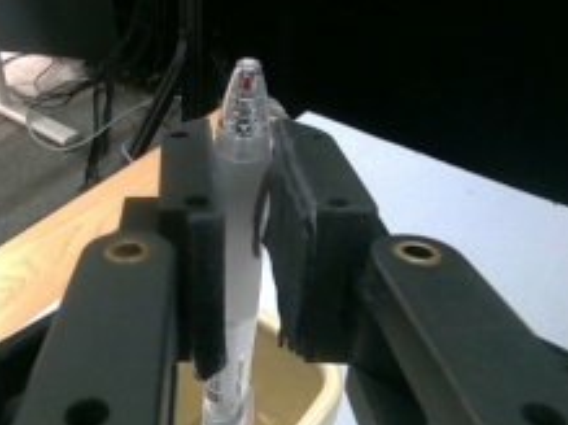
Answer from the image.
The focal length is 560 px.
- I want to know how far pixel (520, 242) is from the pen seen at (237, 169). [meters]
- about 0.430m
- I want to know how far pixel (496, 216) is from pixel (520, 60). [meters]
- about 0.733m
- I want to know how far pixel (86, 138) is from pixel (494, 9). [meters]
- about 1.159m
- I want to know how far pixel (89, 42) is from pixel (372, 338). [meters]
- about 1.936m
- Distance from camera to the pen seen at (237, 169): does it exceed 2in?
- yes
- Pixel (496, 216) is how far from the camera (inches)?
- about 19.9in
